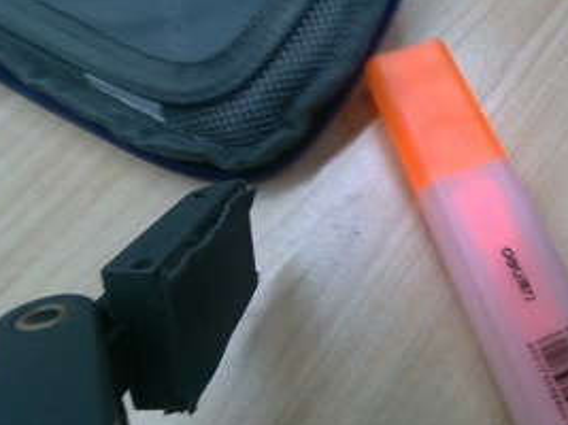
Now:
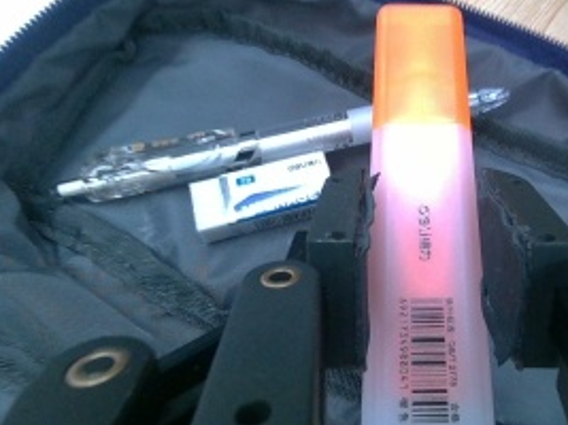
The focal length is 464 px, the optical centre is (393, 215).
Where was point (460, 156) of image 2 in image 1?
moved
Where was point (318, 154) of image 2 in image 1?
out of view
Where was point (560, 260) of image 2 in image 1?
on the gripper
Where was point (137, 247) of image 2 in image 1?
out of view
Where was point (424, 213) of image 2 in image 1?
moved
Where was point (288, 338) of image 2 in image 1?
on the gripper
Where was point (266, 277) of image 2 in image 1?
on the gripper
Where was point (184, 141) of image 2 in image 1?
out of view
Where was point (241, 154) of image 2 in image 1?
out of view
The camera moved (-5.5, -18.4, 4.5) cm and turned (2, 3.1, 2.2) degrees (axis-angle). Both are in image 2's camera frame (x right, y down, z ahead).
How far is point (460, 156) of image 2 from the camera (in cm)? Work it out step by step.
In image 1: it moved, so can't triangulate
Depth by eye ≈ 11.3 cm
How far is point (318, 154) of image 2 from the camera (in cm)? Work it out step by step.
In image 1: out of view, so can't triangulate
Depth by eye ≈ 15.0 cm
